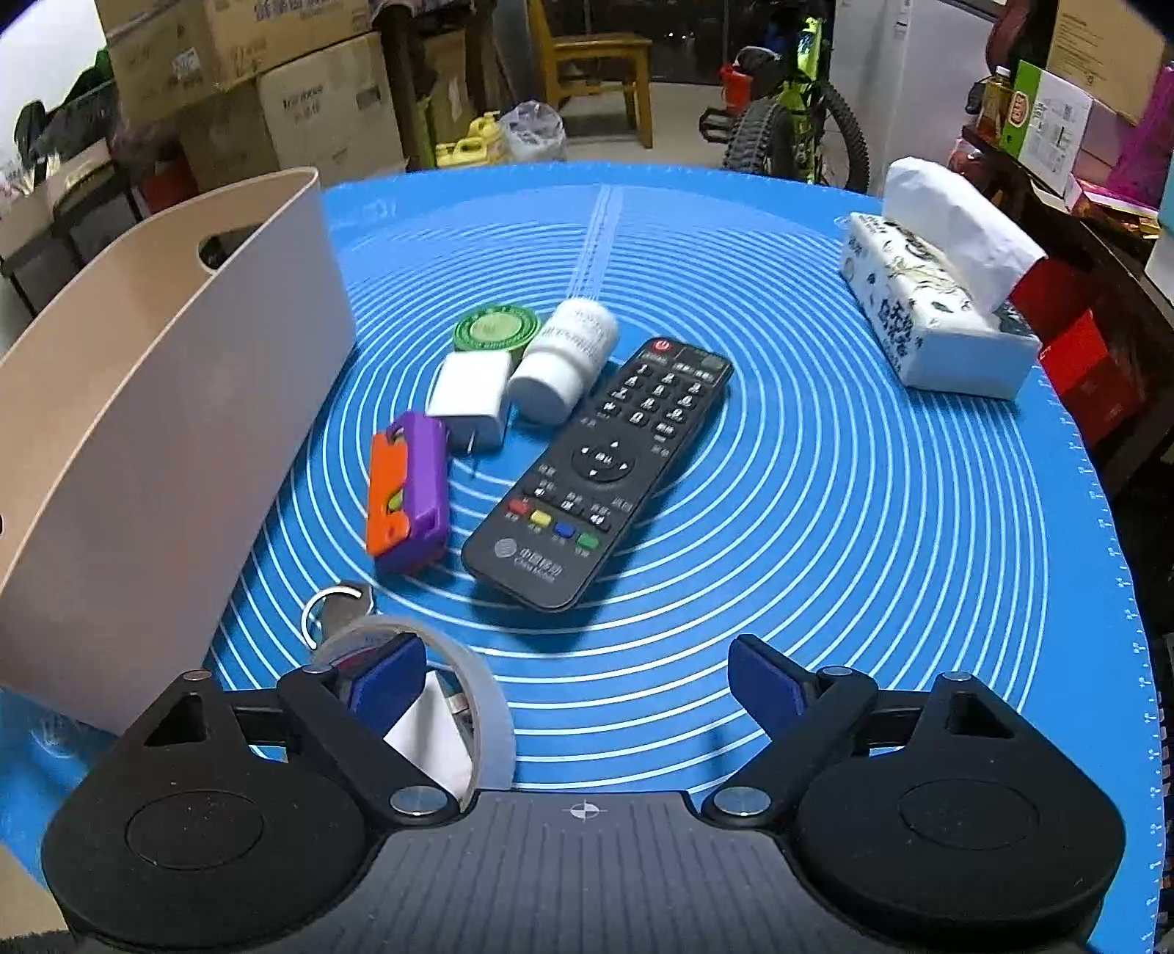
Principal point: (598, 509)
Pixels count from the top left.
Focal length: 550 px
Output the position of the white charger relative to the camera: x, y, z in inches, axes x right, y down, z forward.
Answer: -2.2, -2.2, 9.7
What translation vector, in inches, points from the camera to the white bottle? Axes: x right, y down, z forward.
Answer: -0.2, -3.1, 9.7
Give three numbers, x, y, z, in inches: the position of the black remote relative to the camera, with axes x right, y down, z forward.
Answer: -0.5, 0.3, 7.9
